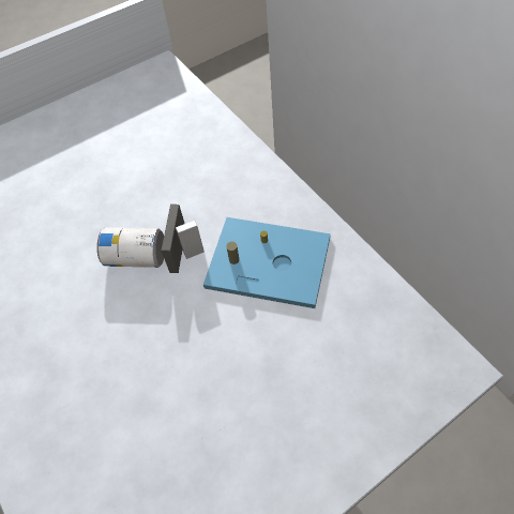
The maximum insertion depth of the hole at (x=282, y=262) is 1 centimetre.
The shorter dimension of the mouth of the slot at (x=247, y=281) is 2 centimetres.
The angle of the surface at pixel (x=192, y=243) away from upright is 0 degrees.
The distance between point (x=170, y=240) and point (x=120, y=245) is 9 centimetres.
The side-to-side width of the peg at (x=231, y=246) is 2 centimetres.
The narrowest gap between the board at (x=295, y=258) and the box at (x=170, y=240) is 6 centimetres.
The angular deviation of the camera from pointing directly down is 34 degrees.
